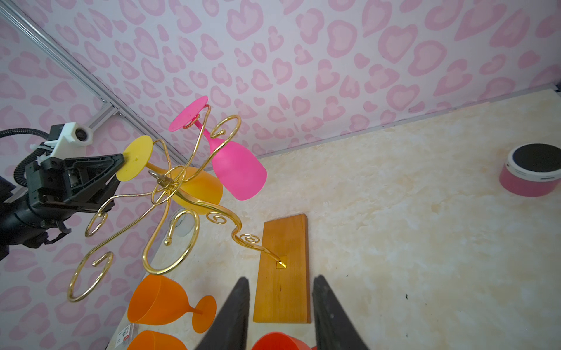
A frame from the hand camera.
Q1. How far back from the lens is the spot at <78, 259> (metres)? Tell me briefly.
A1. The spot at <78, 259> has a depth from the camera of 0.617 m.

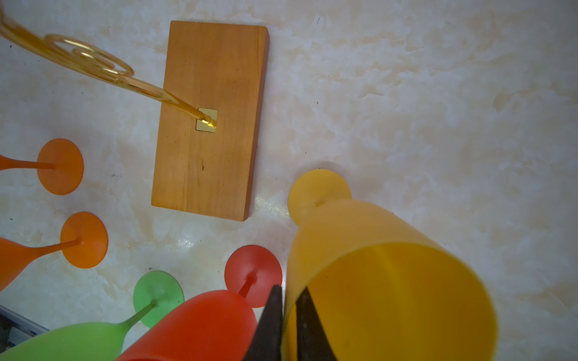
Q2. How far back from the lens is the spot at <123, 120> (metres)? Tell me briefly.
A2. The spot at <123, 120> has a depth from the camera of 0.275 m.

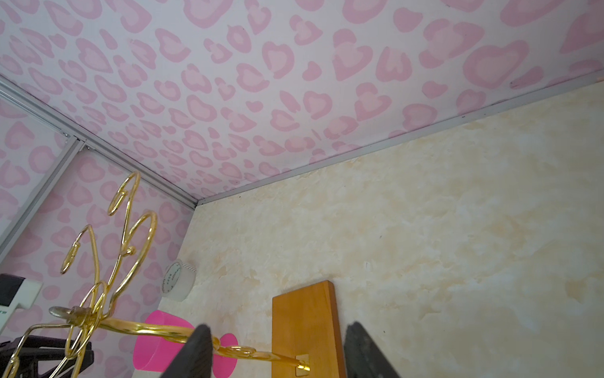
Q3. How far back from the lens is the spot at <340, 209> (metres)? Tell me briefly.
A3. The spot at <340, 209> has a depth from the camera of 0.524 m.

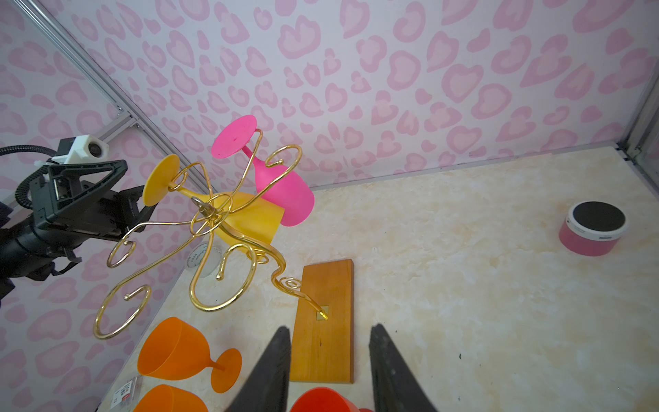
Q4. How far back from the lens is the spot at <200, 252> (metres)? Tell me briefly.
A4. The spot at <200, 252> has a depth from the camera of 0.747 m.

